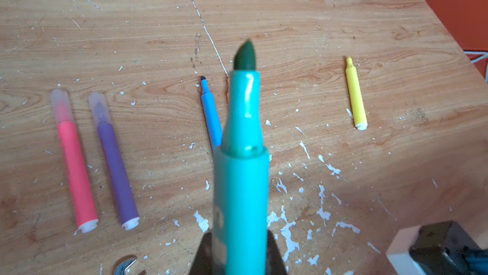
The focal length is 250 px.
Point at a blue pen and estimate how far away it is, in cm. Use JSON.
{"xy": [208, 98], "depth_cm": 29.5}
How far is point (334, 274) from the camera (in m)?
0.26
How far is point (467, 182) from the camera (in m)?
0.36
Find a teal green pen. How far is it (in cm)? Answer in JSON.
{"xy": [242, 155], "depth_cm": 6.1}
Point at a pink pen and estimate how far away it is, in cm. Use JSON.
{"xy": [79, 184], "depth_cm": 22.1}
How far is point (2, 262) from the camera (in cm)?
19.4
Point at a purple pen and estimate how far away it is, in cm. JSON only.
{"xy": [125, 203], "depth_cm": 22.3}
